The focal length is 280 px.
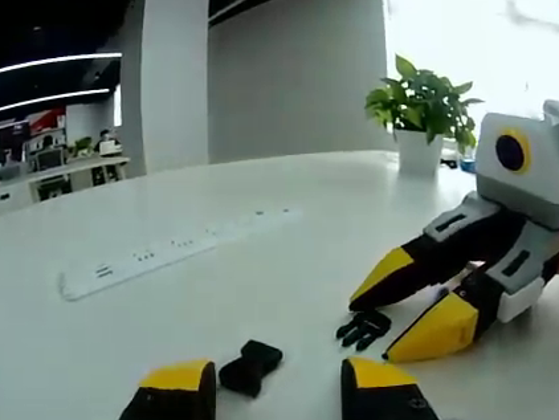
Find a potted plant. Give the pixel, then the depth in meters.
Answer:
[421,111], 0.662 meters

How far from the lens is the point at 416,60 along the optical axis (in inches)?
75.37

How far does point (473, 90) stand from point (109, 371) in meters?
2.467

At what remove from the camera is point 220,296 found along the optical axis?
7.22 inches

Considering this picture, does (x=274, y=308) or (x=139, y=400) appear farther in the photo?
(x=274, y=308)

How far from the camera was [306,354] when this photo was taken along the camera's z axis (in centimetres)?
13.0

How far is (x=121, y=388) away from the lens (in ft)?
0.322

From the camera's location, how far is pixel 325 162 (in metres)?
0.926

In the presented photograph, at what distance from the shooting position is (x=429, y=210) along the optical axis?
15.55 inches

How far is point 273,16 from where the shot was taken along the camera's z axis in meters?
2.541

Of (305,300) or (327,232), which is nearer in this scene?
(305,300)

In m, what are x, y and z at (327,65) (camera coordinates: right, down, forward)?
(0.454, -1.355, 2.359)

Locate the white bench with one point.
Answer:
(33,350)

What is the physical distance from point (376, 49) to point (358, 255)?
2.419m

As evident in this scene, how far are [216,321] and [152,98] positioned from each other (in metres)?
2.431

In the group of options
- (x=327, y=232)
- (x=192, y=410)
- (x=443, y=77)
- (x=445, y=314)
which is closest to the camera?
(x=192, y=410)

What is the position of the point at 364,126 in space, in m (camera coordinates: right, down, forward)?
(0.743, -0.735, 2.305)

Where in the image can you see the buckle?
[249,366]

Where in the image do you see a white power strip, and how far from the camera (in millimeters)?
(172, 251), 253 millimeters

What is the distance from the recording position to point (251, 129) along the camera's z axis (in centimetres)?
314.2

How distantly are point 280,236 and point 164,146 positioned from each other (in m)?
2.316
